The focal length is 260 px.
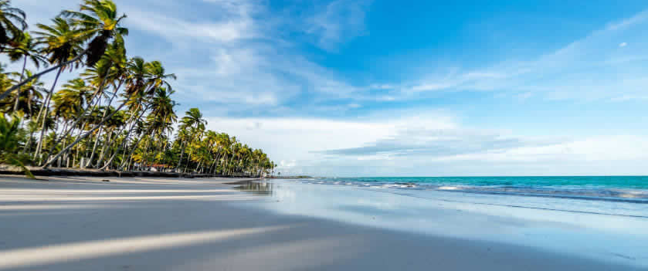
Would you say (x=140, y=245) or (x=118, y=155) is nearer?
(x=140, y=245)

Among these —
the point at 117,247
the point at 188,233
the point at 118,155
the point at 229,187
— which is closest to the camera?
the point at 117,247

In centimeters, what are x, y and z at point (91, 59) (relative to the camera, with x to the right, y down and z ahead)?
(-1660, -540, 1808)

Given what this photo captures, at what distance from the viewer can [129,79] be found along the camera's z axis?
25.5 meters

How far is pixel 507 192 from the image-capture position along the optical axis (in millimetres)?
19726

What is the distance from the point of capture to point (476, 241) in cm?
398

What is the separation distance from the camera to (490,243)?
3.87 m

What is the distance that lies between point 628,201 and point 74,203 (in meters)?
22.7

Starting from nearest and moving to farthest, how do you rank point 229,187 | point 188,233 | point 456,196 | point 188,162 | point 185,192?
point 188,233, point 185,192, point 456,196, point 229,187, point 188,162

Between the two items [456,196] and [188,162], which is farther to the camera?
[188,162]

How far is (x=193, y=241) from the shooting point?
3.22m

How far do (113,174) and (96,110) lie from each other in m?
17.0

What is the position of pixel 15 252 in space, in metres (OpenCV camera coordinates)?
(-2.90, 1.10, 2.40)

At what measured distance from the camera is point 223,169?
79344 mm

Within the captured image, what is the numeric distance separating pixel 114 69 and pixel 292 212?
2770 centimetres

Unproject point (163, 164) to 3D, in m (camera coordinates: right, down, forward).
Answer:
(-39.10, 6.92, 61.90)

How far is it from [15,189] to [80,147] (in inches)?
1862

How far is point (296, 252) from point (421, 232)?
2.55 metres

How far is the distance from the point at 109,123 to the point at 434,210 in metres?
41.7

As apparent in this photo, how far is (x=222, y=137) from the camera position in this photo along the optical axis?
6364 cm

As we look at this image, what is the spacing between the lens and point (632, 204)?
1159cm

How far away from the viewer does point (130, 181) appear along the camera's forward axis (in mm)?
19490

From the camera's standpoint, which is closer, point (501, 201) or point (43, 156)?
point (501, 201)
